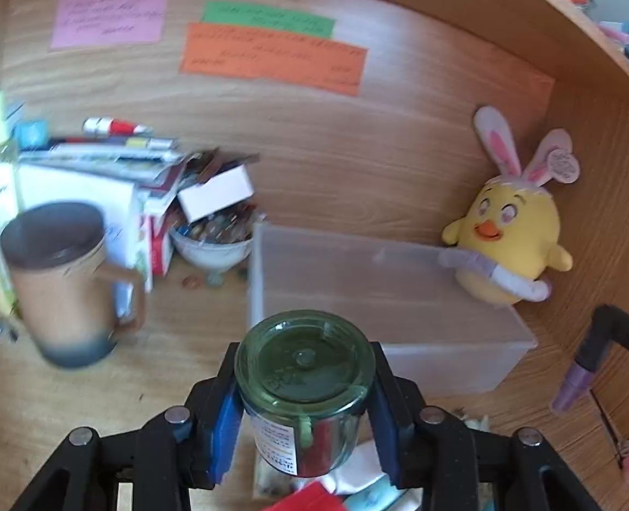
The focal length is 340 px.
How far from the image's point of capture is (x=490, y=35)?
0.32 meters

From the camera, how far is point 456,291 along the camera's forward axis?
1.284 feet

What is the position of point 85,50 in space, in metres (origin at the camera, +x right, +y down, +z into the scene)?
(-0.263, -0.243, 0.265)

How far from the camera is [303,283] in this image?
1.220ft

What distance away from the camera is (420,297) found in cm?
41.0

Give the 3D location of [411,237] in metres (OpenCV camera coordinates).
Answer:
(0.150, -0.029, 0.501)

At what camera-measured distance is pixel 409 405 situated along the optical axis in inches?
3.14

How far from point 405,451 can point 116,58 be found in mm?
428

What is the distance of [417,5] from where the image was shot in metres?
0.30

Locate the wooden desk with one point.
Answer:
[35,433]

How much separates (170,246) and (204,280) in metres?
0.06

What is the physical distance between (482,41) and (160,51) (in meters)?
0.41

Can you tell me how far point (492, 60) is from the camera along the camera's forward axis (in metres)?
0.36

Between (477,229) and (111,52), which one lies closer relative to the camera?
(111,52)

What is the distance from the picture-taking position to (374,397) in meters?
0.09

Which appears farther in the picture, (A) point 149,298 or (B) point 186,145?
(B) point 186,145

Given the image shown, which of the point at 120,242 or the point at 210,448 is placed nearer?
the point at 210,448

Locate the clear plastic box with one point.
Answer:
[388, 308]

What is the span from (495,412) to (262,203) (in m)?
0.37
